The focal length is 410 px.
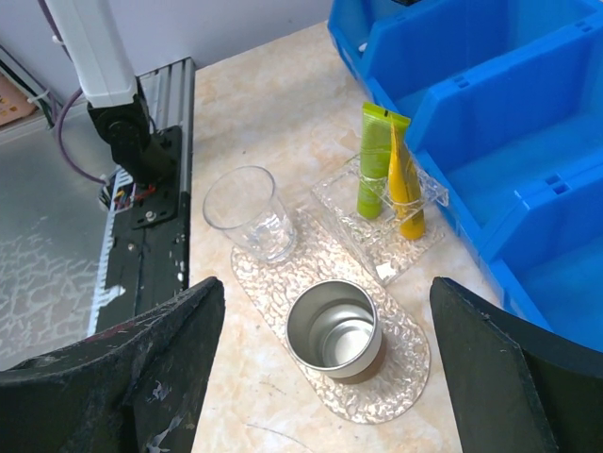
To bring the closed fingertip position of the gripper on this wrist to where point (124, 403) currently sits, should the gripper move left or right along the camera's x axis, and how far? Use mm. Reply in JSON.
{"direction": "left", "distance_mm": 45}

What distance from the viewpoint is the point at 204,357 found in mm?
129

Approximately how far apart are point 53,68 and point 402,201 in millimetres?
776

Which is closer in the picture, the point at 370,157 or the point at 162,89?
the point at 370,157

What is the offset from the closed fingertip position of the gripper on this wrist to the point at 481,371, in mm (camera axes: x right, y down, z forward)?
(34, 14, -52)

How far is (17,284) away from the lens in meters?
0.617

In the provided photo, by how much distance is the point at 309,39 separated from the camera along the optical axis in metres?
0.735

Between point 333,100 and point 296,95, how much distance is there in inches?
2.74

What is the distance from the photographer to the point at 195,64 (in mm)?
850

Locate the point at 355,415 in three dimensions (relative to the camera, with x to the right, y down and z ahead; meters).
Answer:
(0.050, 0.172, 0.367)

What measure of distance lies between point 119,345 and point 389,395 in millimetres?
329

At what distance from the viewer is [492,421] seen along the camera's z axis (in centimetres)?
9.1

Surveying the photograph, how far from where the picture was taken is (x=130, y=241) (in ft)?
1.928

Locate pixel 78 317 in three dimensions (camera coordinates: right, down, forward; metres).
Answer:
(-0.281, 0.116, 0.543)

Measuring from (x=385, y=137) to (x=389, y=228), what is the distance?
127mm

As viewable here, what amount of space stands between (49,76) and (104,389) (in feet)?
3.104

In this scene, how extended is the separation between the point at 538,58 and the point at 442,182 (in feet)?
0.522

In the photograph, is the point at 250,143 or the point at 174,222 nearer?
the point at 174,222

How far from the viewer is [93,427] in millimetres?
71

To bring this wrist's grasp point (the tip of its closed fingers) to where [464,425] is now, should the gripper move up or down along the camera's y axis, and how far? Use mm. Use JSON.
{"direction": "down", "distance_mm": 34}

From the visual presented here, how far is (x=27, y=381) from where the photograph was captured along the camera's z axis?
0.060 m

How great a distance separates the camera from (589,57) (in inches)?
15.78

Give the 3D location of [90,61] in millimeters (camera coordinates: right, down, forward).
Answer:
(-237, -187, 484)

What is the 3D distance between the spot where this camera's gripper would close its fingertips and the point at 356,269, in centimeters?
30.6

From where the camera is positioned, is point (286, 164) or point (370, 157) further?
point (286, 164)

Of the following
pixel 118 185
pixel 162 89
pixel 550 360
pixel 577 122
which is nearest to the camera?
pixel 550 360

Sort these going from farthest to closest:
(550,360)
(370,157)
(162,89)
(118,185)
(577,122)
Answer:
1. (162,89)
2. (118,185)
3. (577,122)
4. (370,157)
5. (550,360)
